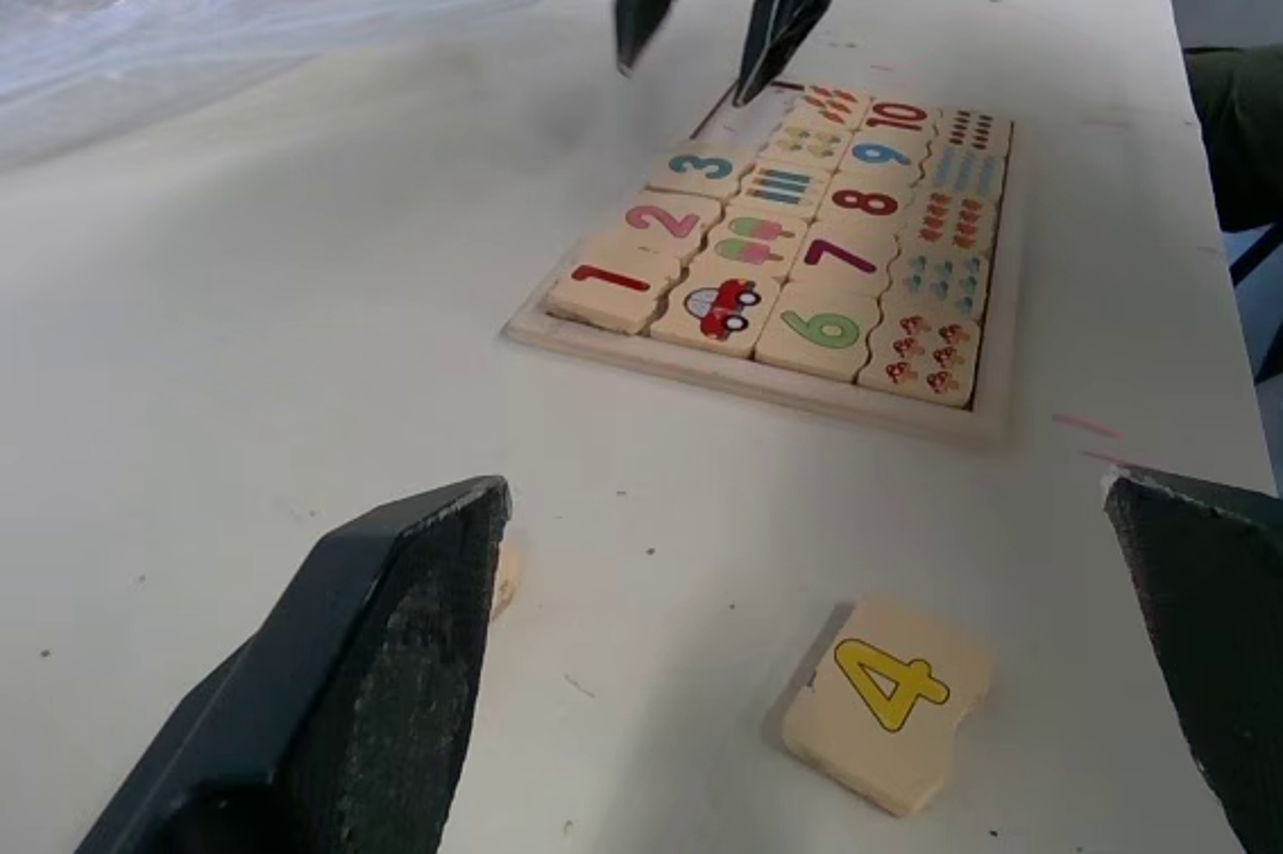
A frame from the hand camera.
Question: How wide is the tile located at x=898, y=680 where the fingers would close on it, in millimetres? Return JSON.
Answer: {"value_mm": 26}

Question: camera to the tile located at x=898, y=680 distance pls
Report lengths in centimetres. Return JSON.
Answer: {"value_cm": 15.9}

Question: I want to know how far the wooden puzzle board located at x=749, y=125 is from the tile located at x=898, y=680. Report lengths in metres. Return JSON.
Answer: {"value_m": 0.238}

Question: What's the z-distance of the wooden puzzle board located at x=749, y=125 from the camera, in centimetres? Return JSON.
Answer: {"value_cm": 33.8}

